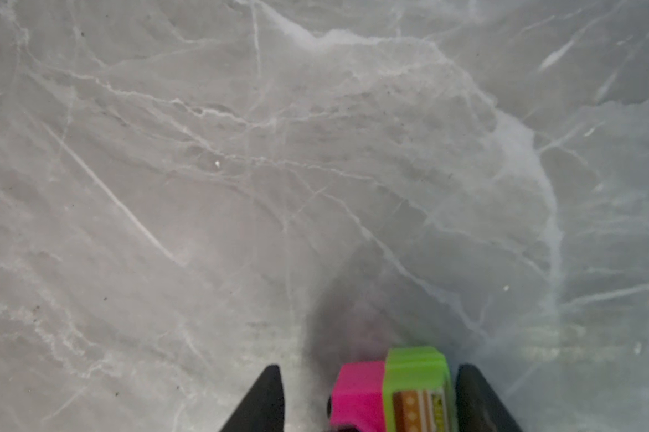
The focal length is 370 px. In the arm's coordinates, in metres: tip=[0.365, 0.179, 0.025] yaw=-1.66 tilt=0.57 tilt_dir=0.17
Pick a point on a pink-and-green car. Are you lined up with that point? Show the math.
Pink-and-green car: at (364, 401)
Going straight down, the gripper lands at: (364, 383)
Offset right in the image ≈ 0.001 m
Offset up in the image ≈ 0.000 m
Image right, in the arm's axes = (cos(yaw), sin(yaw)) = (cos(-1.66), sin(-1.66)) = (-0.089, -0.996)
Image up, in the arm's axes = (-sin(yaw), cos(yaw)) = (0.996, -0.089)
Move = offset right × image right + offset up × image up = 0.001 × (-0.089, -0.996) + 0.000 × (0.996, -0.089) = (0.000, -0.001) m
New position = tip + move = (0.365, 0.179) + (0.000, -0.001) = (0.365, 0.178) m
Length of the move = √(0.000² + (-0.001)²) = 0.001 m
Lined up (within 0.02 m)? 0.001 < 0.02, so yes
